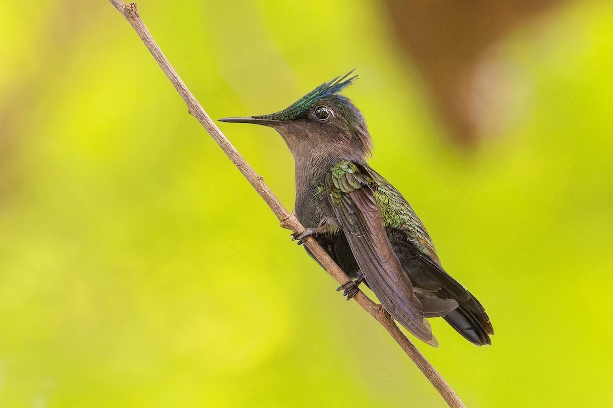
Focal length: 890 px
Give the depth of the hummingbird at column 368, row 217 relative to the camera. (Unit: millimeters) 183
